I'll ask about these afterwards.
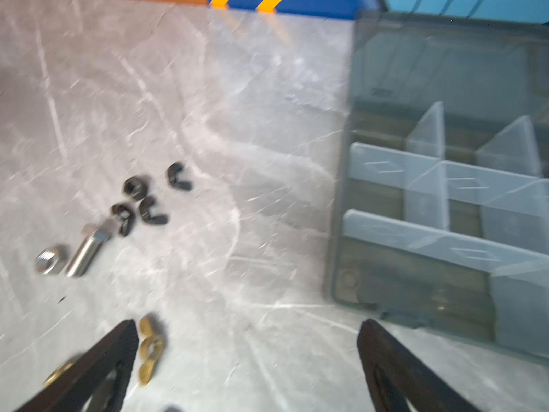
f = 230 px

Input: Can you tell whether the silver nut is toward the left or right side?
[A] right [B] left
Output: B
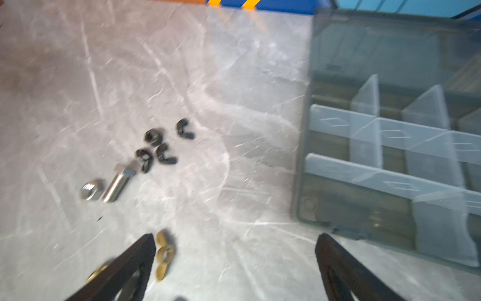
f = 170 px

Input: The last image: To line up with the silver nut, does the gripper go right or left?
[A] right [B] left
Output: B
